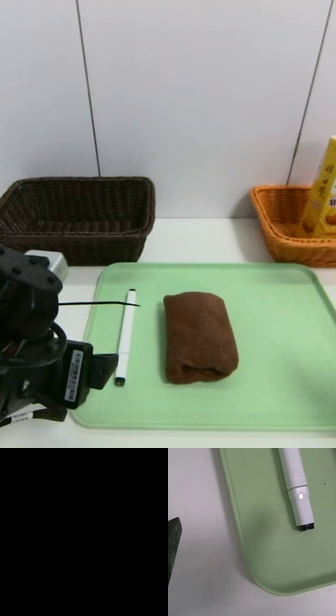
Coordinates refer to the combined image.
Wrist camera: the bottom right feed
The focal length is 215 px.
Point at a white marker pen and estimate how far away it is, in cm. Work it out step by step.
Position in the image: (290, 467)
Opposite edges: (283, 471), (303, 467)
Size in the image = √((303 − 283)² + (471 − 467)²) = 20 px
Physical size ≈ 1.6 cm
Depth = focal length × physical size / size in the image = 215 × 1.6 / 20 = 17.2 cm
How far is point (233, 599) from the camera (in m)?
0.183
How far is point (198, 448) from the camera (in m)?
0.187
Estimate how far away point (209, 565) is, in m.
0.183
